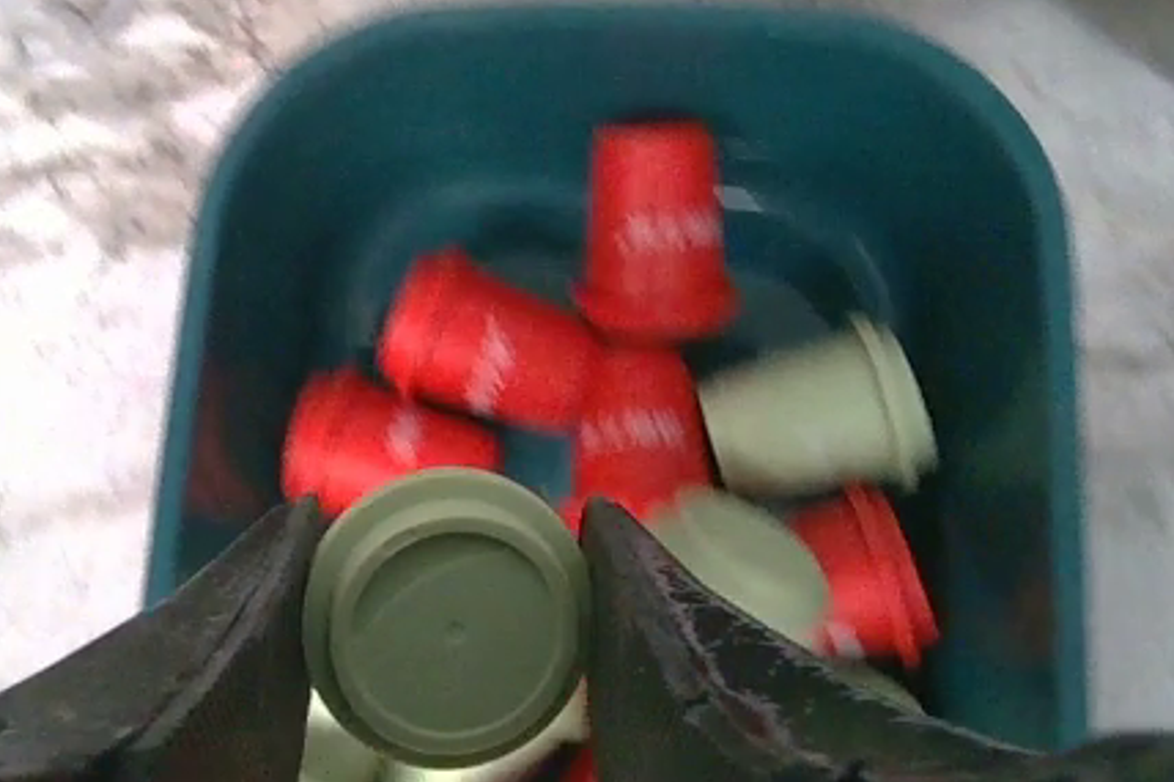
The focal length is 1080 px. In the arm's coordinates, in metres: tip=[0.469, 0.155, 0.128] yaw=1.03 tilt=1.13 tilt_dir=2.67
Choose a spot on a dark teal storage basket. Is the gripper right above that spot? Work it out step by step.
Dark teal storage basket: pixel (890, 190)
Spot straight below the gripper: (425, 534)
Gap right in the picture ≈ 0.087 m
Gap up in the picture ≈ 0.083 m
Picture right, in the arm's axes = (cos(yaw), sin(yaw)) = (cos(1.03), sin(1.03)) = (0.515, 0.857)
Picture up, in the arm's axes = (-sin(yaw), cos(yaw)) = (-0.857, 0.515)
Move = gap right × picture right + gap up × picture up = 0.087 × (0.515, 0.857) + 0.083 × (-0.857, 0.515) = (-0.026, 0.117) m
New position = tip + move = (0.469, 0.155) + (-0.026, 0.117) = (0.443, 0.272) m
Distance to move = √((-0.026)² + 0.117²) = 0.120 m
Lined up (within 0.02 m)? 0.120 ≥ 0.02, so no
